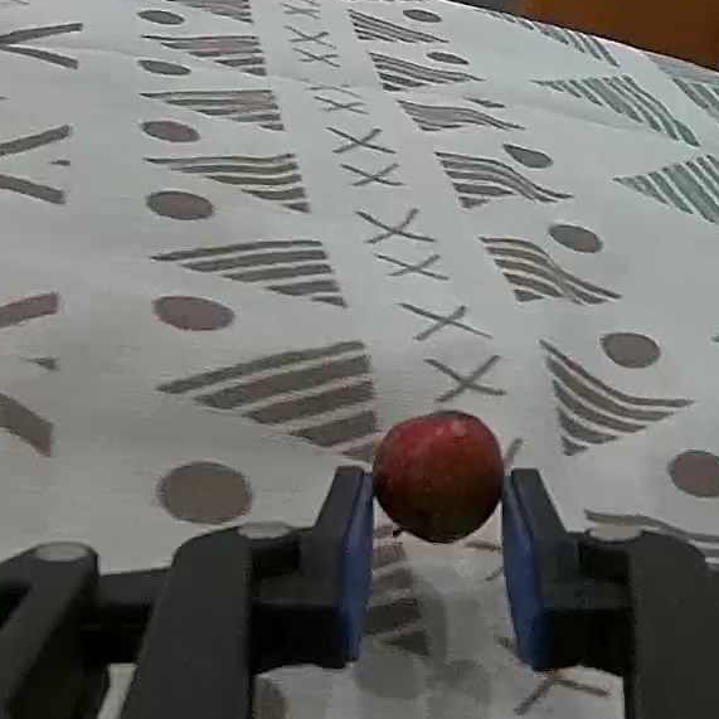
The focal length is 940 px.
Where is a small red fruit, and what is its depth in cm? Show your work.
Position in the image: (438, 475)
Endpoints: (423, 416), (457, 540)
Apparent span = √((457 − 423)² + (540 − 416)²) = 129 px
Physical span ≈ 2.2 cm
Depth = focal length × physical span / apparent span = 940 × 2.2 / 129 = 16.0 cm
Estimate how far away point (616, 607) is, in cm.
9.9
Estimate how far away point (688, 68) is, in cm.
51.7
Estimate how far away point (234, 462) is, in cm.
18.4
